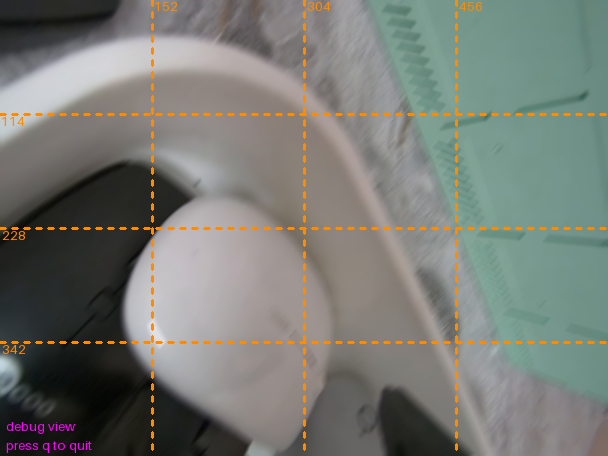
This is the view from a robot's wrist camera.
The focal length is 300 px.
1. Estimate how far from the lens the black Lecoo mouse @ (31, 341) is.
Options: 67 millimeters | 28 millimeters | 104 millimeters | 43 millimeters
67 millimeters
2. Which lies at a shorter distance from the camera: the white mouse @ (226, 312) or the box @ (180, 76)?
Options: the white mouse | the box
the box
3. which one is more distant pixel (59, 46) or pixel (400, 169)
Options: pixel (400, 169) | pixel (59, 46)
pixel (400, 169)
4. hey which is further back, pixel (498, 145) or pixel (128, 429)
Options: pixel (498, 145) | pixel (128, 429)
pixel (498, 145)
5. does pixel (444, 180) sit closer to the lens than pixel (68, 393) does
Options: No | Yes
No
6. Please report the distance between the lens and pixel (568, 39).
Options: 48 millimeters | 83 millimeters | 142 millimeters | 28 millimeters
142 millimeters
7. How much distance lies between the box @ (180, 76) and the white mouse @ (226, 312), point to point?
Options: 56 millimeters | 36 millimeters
56 millimeters
